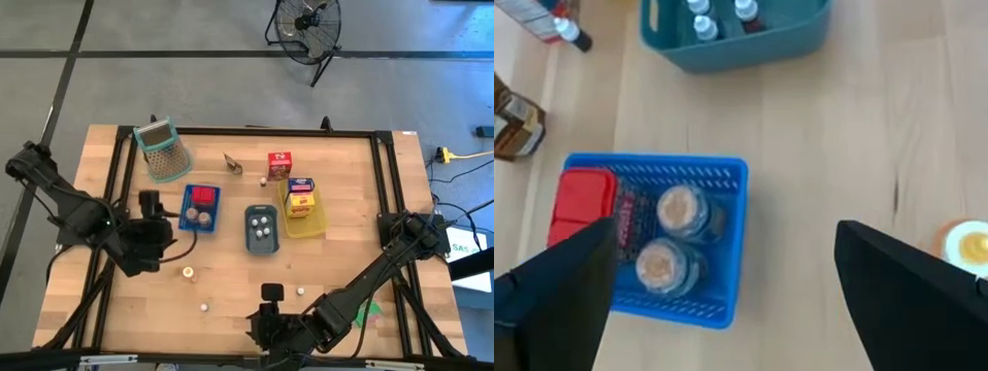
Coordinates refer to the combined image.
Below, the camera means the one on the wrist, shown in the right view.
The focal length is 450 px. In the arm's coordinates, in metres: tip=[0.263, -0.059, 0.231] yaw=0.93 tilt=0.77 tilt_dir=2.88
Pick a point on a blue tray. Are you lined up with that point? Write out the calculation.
Blue tray: at (713, 177)
Going straight down, the gripper lands at: (812, 297)
Error right in the image ≈ -0.059 m
Error up in the image ≈ 0.084 m
Image right, in the arm's axes = (cos(yaw), sin(yaw)) = (cos(0.93), sin(0.93)) = (0.598, 0.802)
Image up, in the arm's axes = (-sin(yaw), cos(yaw)) = (-0.802, 0.598)
Move = error right × image right + error up × image up = -0.059 × (0.598, 0.802) + 0.084 × (-0.802, 0.598) = (-0.103, 0.003) m
New position = tip + move = (0.263, -0.059) + (-0.103, 0.003) = (0.160, -0.056) m
Distance to move = √((-0.103)² + 0.003²) = 0.103 m
Lined up (within 0.02 m)? 0.103 ≥ 0.02, so no
